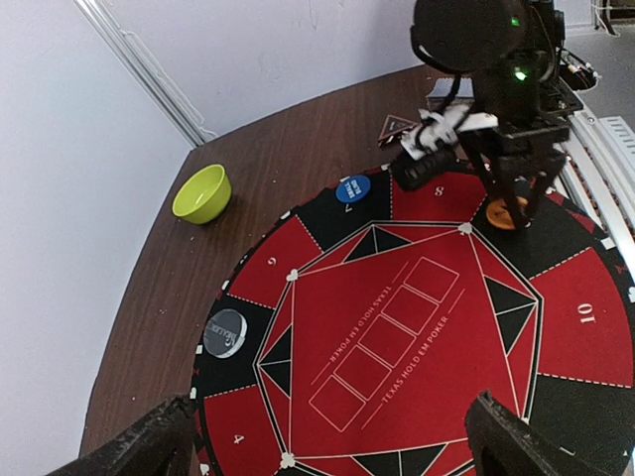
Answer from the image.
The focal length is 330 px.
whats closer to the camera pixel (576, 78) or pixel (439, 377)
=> It's pixel (439, 377).
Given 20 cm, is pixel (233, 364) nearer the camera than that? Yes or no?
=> No
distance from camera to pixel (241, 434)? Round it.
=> I'd say 30 cm.
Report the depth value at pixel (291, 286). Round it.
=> Estimated at 39 cm.
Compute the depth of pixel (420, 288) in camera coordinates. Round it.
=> About 32 cm from the camera.
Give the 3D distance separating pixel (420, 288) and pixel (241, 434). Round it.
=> Estimated: 24 cm.
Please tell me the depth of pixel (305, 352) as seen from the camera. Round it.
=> It's 33 cm away.
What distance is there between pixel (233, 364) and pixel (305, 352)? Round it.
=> ~9 cm
